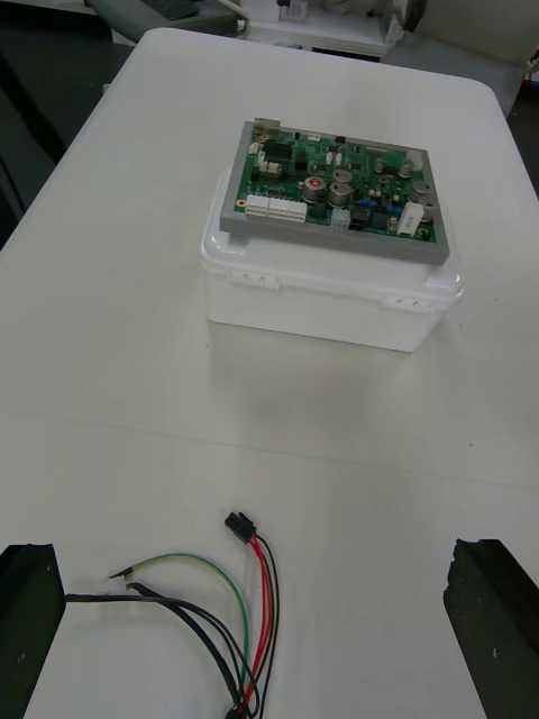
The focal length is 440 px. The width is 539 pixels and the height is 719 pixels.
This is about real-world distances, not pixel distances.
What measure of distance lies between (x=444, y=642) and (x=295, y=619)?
11.5 cm

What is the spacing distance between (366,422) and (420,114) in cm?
69.1

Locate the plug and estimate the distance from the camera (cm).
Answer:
(237, 525), 35.7 cm

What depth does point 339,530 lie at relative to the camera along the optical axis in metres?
0.372

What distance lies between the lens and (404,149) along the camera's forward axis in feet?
1.465

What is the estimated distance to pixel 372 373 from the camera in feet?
1.542

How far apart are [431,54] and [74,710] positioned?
195.8 centimetres

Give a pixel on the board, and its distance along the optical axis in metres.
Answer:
(334, 190), 0.378 metres

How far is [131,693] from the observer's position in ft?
0.964

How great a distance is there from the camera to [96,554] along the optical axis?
34.1 centimetres

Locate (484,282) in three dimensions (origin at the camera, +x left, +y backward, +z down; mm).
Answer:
(-287, -576, -99)

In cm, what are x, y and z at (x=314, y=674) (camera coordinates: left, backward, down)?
(-3.5, -31.1, 22.7)

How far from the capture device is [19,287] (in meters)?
0.485

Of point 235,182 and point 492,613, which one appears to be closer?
point 492,613

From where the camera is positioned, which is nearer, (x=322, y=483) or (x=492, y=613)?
(x=492, y=613)

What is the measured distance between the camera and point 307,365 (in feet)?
1.534

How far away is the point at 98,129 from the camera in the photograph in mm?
683

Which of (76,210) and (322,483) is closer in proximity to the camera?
(322,483)

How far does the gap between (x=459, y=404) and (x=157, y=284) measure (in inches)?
14.09
